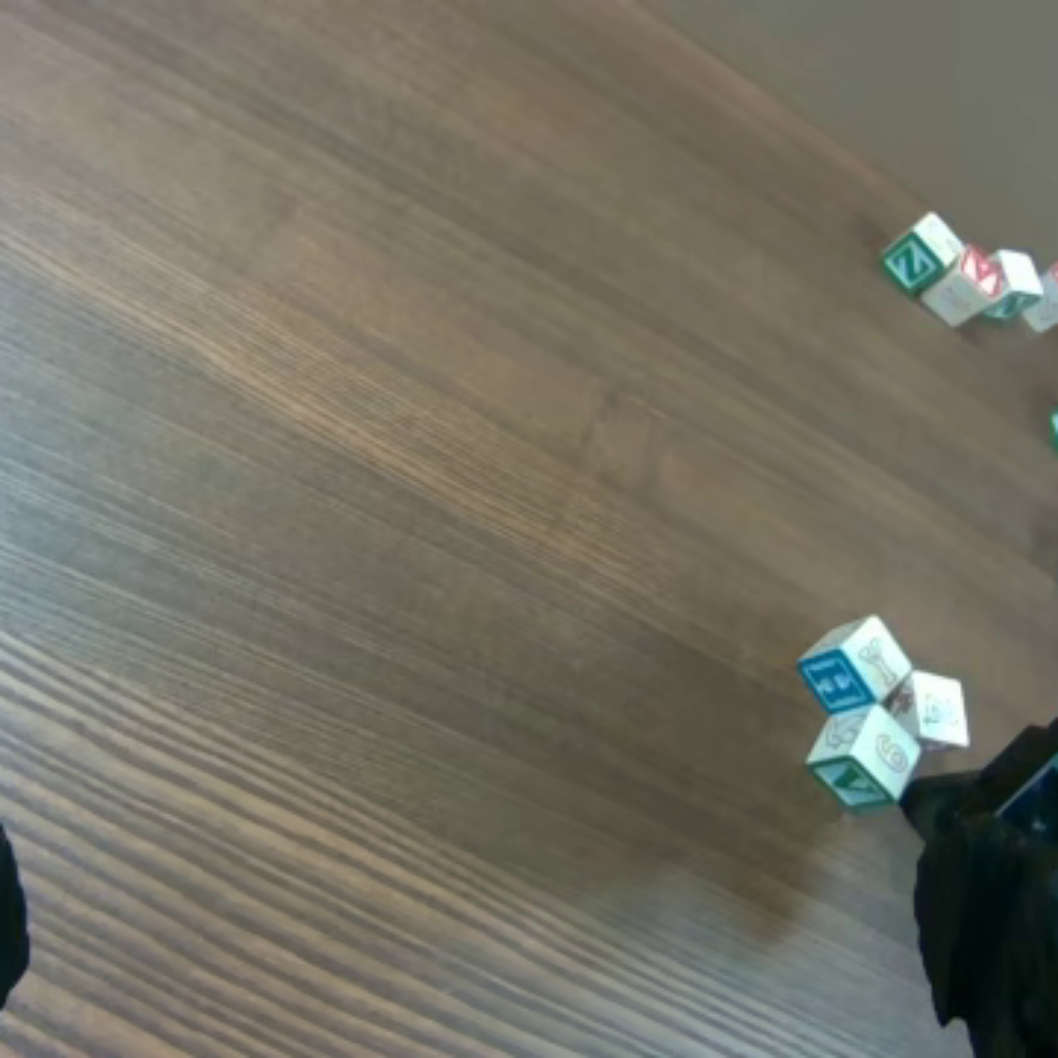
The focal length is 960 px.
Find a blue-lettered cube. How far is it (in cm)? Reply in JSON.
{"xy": [853, 665], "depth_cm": 40.4}
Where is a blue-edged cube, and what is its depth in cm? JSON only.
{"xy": [868, 753], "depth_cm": 39.0}
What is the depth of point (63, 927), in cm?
27.8
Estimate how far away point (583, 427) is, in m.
0.429
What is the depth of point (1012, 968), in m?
0.084
